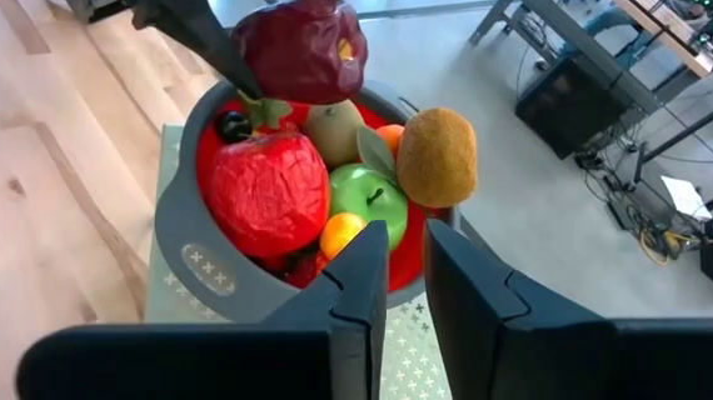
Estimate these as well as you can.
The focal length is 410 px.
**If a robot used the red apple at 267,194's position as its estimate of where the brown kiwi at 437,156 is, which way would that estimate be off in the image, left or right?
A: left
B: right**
A

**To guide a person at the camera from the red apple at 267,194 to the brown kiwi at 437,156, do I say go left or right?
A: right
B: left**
A

